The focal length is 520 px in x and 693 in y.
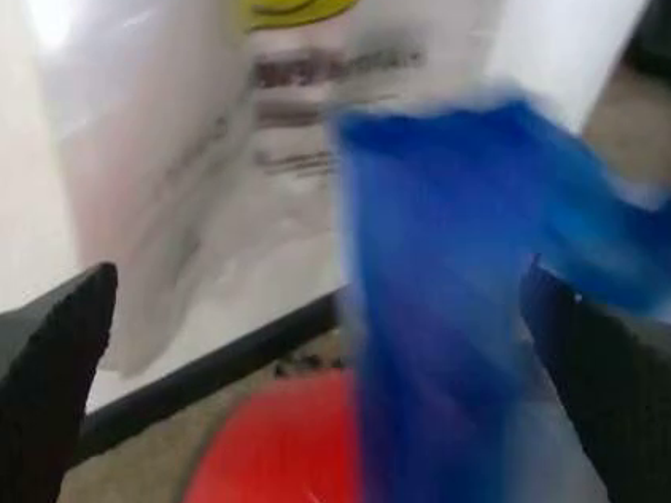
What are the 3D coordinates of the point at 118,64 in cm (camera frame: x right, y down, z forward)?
(-9.4, -6.1, 21.7)

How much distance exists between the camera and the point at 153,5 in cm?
22.0

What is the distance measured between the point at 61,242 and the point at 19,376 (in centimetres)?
29.5

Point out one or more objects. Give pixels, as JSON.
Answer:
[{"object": "garbage bag", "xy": [452, 358]}]

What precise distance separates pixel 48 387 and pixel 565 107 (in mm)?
691

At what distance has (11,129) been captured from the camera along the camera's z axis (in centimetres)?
27.7

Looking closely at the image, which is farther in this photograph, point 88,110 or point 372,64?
point 372,64

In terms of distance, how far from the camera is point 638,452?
3.70 inches

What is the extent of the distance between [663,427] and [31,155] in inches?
12.47

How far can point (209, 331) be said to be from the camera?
496mm

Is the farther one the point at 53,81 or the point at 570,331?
the point at 53,81

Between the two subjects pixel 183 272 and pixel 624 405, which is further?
pixel 183 272

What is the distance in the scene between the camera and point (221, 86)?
29.0 cm

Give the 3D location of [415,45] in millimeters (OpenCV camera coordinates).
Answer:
(55, -108, 375)

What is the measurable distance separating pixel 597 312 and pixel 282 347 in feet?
1.608

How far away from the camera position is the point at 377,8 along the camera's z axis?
0.346 m

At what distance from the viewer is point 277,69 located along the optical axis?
340 millimetres

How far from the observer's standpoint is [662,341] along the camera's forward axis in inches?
3.74
